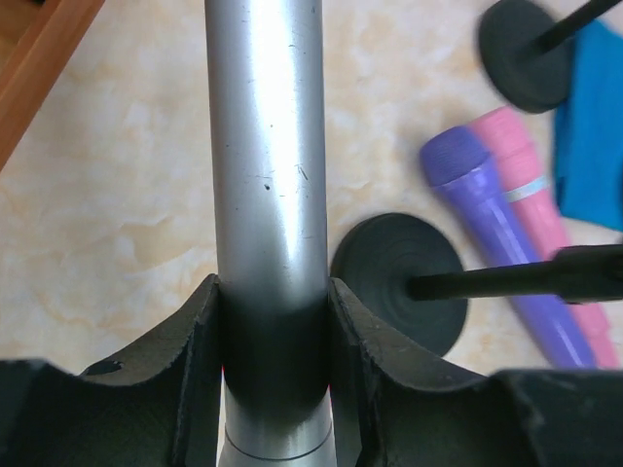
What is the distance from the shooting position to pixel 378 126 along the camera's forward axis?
33.1cm

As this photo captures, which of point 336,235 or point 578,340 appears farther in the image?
point 578,340

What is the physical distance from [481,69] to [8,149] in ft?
1.24

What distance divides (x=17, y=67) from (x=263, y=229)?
163 mm

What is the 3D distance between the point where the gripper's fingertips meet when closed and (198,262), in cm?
12.2

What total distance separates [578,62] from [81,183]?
0.44 metres

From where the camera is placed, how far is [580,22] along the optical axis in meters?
0.36

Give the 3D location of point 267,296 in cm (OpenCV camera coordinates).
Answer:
(-1.2, 1.7, 11.5)

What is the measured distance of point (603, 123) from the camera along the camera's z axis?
41.9 centimetres

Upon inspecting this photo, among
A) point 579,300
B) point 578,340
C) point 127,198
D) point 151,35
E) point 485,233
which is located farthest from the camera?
point 578,340

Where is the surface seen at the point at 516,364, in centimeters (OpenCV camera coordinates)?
(16.4, 10.6, 35.1)

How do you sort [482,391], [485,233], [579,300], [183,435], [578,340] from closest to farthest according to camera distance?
[482,391], [183,435], [579,300], [485,233], [578,340]

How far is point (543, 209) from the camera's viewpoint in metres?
0.34

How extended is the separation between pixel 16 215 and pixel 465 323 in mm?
315

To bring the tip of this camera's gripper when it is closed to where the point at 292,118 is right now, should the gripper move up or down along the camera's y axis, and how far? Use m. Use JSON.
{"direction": "up", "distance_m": 0.050}

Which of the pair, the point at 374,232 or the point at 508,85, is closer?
the point at 374,232

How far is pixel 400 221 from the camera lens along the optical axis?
308 mm

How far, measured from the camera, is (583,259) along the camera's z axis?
0.605 feet

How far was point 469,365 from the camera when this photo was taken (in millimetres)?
331

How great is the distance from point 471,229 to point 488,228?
1.3cm

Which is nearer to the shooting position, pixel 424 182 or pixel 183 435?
pixel 183 435

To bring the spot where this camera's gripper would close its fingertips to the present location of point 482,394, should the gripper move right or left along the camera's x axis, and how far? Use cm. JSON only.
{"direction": "right", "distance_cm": 2.9}

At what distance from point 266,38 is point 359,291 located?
201mm

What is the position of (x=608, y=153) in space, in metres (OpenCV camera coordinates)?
(0.280, -0.076, 0.417)

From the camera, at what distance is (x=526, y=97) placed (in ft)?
1.28

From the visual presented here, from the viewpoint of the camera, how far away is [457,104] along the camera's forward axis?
371mm

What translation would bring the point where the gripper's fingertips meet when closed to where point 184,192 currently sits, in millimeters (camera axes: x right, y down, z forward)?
(-68, -45, 110)
